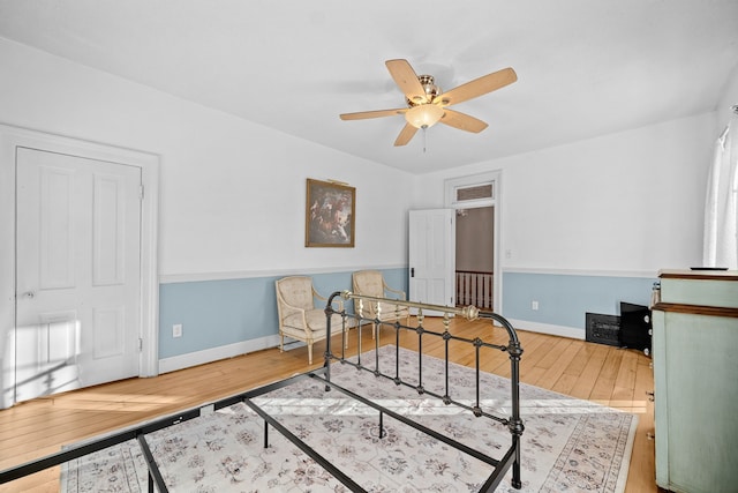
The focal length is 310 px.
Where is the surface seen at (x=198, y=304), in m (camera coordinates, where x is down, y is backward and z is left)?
(0.60, -3.27, 1.77)

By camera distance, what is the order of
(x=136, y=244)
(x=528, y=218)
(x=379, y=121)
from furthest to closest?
(x=528, y=218)
(x=379, y=121)
(x=136, y=244)

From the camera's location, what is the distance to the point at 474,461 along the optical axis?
1.83 meters

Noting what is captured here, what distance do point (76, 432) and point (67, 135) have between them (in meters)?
2.24

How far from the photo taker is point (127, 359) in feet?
9.44

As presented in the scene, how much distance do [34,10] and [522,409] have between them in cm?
433

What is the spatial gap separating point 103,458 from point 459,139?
14.7 feet

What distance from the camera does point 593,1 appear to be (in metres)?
1.86

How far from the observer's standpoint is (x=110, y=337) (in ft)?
9.17

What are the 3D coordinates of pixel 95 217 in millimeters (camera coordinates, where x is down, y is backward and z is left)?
(-248, -2703, 2358)

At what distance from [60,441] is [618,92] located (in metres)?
5.14

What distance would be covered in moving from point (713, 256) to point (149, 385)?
17.4ft

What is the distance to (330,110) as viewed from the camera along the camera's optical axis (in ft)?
11.0

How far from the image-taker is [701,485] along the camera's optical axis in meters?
1.46

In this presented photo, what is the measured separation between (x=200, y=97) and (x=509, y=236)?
4511mm

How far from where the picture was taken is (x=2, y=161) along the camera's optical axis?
90.5 inches

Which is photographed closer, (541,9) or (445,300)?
(541,9)

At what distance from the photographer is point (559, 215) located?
14.7 feet

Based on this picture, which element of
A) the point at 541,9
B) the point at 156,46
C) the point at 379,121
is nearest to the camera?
the point at 541,9

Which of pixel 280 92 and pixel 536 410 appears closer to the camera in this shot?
pixel 536 410

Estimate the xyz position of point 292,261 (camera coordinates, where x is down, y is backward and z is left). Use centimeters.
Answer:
(20, -410, 100)

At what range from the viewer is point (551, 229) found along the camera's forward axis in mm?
4566
